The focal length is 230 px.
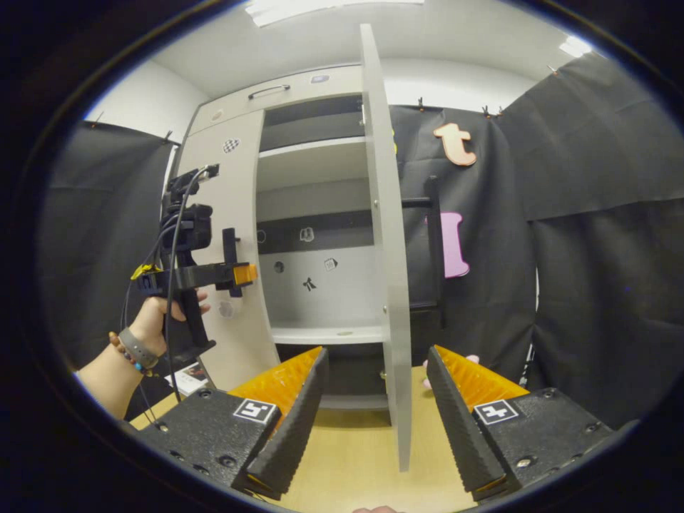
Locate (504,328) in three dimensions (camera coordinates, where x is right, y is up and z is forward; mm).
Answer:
(779, -402, 855)

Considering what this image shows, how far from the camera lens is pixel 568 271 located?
59.4cm

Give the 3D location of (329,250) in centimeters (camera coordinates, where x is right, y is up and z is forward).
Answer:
(-3.8, 2.0, 71.3)

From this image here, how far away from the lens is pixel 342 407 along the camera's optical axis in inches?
19.12

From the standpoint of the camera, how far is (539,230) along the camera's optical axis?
0.730m

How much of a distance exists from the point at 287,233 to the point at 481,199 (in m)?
0.827

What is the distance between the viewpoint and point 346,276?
711 mm

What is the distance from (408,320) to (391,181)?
11.1 cm

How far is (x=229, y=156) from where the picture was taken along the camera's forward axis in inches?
17.09

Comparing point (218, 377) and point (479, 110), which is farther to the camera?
point (479, 110)

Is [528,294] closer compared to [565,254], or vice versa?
[565,254]

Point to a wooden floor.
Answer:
[361,464]

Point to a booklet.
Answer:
(189,375)

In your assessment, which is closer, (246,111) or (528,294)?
(246,111)

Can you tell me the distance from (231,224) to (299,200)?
11.98 inches

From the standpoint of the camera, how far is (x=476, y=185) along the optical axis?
0.845m

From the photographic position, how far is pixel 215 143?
1.436 feet

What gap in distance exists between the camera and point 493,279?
2.796 feet

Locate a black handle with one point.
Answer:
[267,91]

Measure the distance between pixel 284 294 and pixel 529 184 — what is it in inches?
45.90
